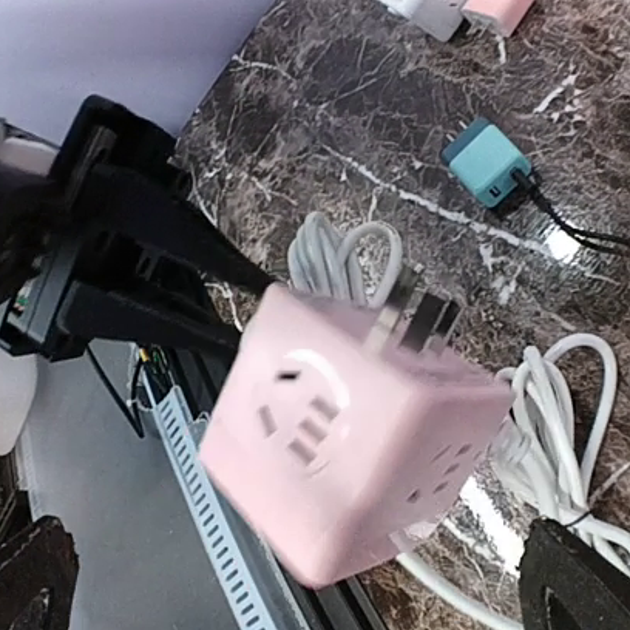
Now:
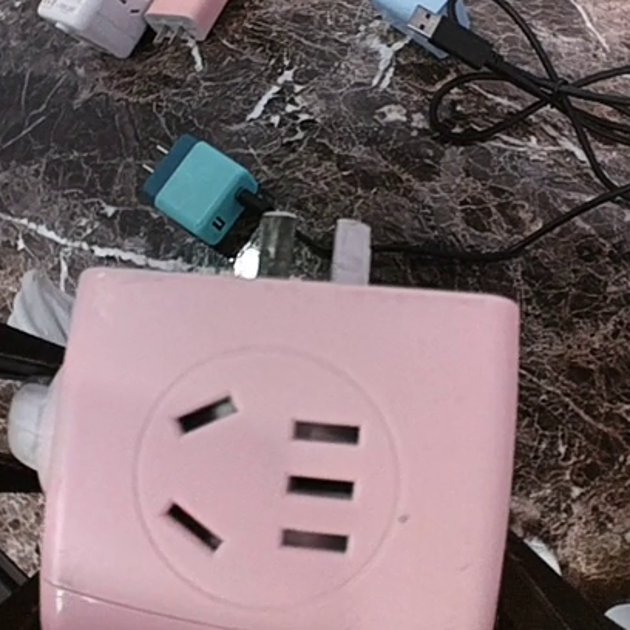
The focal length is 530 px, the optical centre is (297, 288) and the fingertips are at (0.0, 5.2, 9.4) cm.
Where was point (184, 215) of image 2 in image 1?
[469, 180]
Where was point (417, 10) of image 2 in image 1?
out of view
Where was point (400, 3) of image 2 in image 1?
out of view
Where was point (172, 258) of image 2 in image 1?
[457, 211]
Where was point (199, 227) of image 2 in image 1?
[478, 192]
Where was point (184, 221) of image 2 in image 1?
[468, 185]
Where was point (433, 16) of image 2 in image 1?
out of view
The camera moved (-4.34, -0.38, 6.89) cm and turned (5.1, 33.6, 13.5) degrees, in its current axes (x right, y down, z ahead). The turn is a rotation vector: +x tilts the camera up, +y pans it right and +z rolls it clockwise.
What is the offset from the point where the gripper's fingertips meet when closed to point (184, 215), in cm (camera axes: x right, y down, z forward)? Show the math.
In image 1: (469, 180)
Lens distortion: too large to triangulate
Depth by eye ~ 24.9 cm
Right of the camera = (x - centre x) * depth / focal length = (184 - 297) * 24.9 / 530 = -5.3 cm
Down from the camera = (y - centre y) * depth / focal length = (215 - 288) * 24.9 / 530 = -3.4 cm
From the fingertips = (right, down, depth) - fingertips = (-5.3, -3.4, 24.9) - (0.0, 5.2, 9.4) = (-5.3, -8.6, 15.5) cm
Would the fingertips close on that exact spot? no
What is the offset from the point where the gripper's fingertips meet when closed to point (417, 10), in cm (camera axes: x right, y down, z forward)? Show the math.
In image 1: out of view, so can't triangulate
Depth by eye ~ 21.2 cm
Right of the camera ~ 5.4 cm
Down from the camera ~ -12.5 cm
From the fingertips = (right, down, depth) - fingertips = (5.4, -12.5, 21.2) - (0.0, 5.2, 9.4) = (5.4, -17.7, 11.8) cm
Would the fingertips close on that exact spot? no
